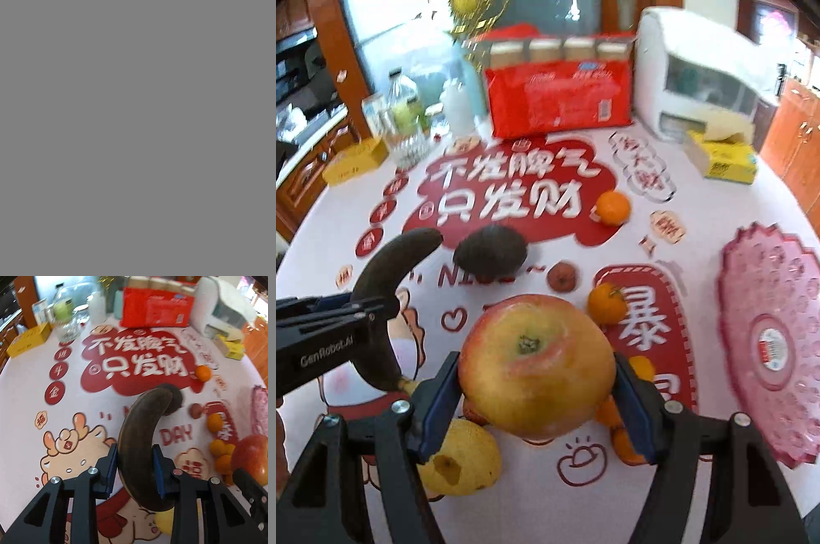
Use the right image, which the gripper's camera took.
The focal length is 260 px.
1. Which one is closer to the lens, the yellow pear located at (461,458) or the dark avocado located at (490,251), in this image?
yellow pear
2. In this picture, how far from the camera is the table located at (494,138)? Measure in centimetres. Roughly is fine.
46
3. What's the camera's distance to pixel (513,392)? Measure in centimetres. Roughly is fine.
8
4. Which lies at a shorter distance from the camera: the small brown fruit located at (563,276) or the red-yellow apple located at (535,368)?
red-yellow apple
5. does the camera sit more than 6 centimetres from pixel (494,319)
yes
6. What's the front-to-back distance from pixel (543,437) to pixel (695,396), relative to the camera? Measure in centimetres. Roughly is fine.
12
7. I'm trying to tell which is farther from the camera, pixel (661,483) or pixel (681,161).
pixel (681,161)
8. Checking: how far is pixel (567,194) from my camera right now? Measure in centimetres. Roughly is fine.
35
